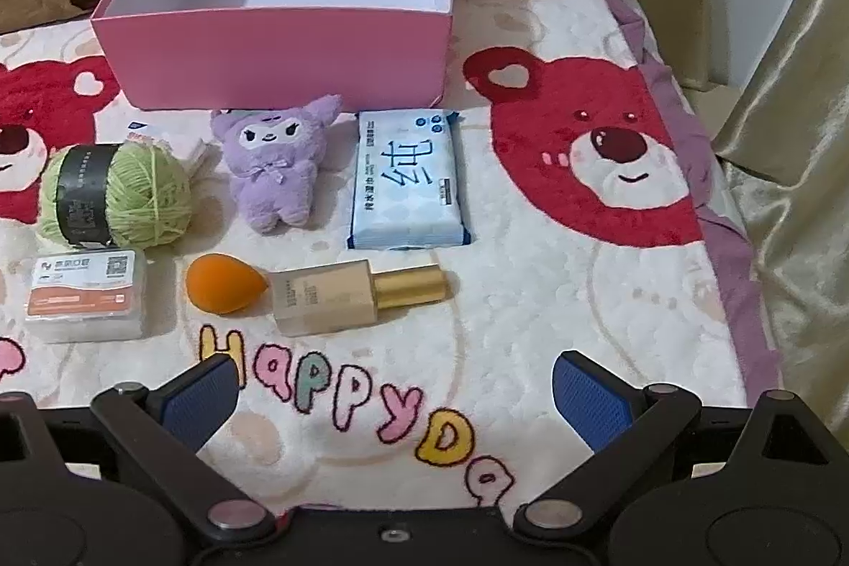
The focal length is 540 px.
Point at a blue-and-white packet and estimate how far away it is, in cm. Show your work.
Pixel: (407, 196)
Edges: (356, 179), (457, 179)
Apparent size = 457 - 356 = 101 px
Physical size ≈ 7.4 cm
Depth = focal length × physical size / apparent size = 540 × 7.4 / 101 = 39.6 cm
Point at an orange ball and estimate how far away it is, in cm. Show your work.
Pixel: (223, 284)
Edges: (207, 312), (238, 259)
Apparent size = √((238 - 207)² + (312 - 259)²) = 61 px
Physical size ≈ 4.0 cm
Depth = focal length × physical size / apparent size = 540 × 4.0 / 61 = 35.4 cm
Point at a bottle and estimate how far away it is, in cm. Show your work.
Pixel: (319, 300)
Edges: (273, 306), (447, 281)
Apparent size = √((447 - 273)² + (306 - 281)²) = 176 px
Physical size ≈ 11.2 cm
Depth = focal length × physical size / apparent size = 540 × 11.2 / 176 = 34.4 cm
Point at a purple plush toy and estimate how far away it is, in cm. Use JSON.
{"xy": [275, 151], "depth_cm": 37.8}
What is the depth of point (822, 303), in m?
0.530
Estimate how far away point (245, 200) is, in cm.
36.7
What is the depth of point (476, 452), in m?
0.294
